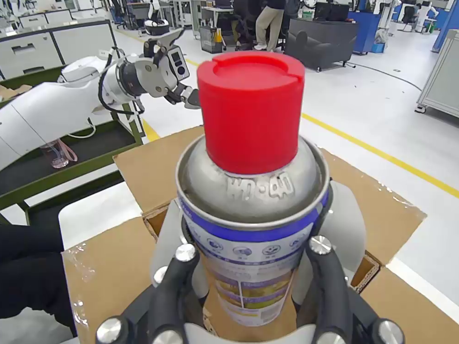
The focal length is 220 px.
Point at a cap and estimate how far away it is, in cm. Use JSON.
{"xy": [250, 109], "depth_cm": 5.9}
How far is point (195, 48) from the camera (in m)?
3.984
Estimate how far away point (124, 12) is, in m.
4.165
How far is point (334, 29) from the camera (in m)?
3.190
